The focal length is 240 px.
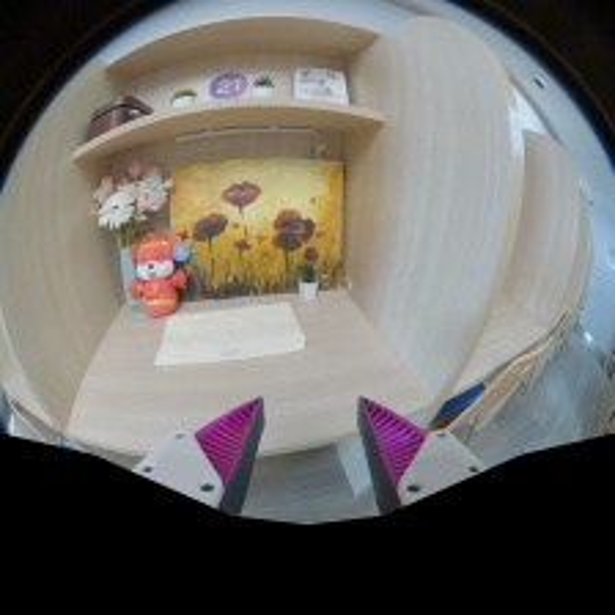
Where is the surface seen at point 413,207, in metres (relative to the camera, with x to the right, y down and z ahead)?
(0.195, -0.185, 0.389)

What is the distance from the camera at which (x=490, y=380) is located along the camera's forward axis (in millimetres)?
798

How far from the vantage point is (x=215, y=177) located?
0.541 meters

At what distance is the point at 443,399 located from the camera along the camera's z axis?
41.7 cm

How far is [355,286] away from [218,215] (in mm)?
428

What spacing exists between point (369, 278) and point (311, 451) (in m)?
0.925

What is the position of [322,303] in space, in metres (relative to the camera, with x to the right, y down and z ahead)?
(0.041, -0.010, 0.677)

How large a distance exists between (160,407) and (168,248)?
39.9 cm

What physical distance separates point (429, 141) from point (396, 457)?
1.434 ft

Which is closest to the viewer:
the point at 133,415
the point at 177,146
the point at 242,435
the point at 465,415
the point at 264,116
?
the point at 242,435

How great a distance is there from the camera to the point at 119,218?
0.406 metres

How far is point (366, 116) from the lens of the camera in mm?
368

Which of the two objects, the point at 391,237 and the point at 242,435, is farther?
the point at 391,237

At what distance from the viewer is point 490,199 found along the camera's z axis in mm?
225

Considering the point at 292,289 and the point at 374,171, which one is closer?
the point at 374,171

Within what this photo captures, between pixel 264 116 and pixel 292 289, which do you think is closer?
pixel 264 116

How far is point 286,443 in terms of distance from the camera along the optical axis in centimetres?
32.6

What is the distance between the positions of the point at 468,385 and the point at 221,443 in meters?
0.581

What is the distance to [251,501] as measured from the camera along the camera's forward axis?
30.92 inches

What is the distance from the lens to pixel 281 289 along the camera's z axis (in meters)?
0.702

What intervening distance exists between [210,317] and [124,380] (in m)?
0.277

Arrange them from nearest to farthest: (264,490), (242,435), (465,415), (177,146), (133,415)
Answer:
(242,435)
(133,415)
(177,146)
(465,415)
(264,490)

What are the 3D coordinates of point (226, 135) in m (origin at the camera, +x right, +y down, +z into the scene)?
(-0.230, -0.481, 0.519)
